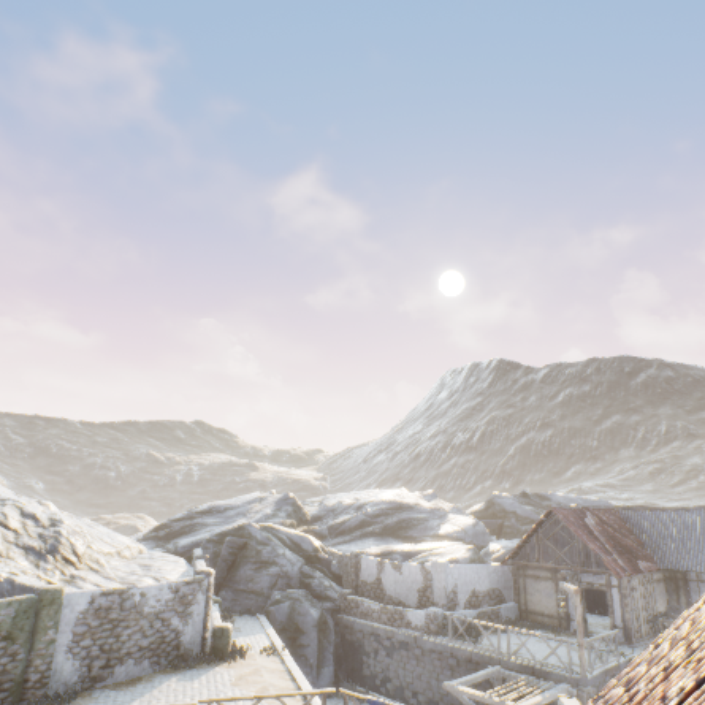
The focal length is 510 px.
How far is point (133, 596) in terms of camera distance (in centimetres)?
1798

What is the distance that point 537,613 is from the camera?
2553 centimetres

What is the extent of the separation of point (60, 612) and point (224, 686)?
226 inches

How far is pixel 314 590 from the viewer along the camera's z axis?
1122 inches

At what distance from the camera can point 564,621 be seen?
2451cm

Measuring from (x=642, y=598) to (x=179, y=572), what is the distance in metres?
23.0

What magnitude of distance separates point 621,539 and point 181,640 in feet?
72.1

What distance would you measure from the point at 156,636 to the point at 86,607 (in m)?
3.00

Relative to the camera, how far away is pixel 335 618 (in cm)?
2771

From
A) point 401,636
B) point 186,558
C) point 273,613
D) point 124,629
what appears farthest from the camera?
point 186,558

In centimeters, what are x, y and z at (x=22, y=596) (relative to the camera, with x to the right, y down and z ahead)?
(-996, 750, 1552)

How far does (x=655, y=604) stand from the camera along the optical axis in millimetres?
24668

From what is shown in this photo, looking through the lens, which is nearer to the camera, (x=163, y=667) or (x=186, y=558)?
(x=163, y=667)

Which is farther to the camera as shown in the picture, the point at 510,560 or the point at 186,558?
the point at 186,558

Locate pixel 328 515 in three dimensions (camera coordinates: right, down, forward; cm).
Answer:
(-186, 1375, 4177)

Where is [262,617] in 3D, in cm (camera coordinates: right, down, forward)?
(-466, 1399, 2640)

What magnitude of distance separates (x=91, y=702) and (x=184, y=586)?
15.4ft

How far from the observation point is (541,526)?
26.1 metres

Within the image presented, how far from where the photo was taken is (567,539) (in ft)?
82.0

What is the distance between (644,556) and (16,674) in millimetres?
27337

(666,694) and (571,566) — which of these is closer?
(666,694)

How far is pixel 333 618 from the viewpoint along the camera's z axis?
2769 centimetres

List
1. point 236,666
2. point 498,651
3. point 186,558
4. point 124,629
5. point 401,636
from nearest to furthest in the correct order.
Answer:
point 124,629 → point 236,666 → point 498,651 → point 401,636 → point 186,558
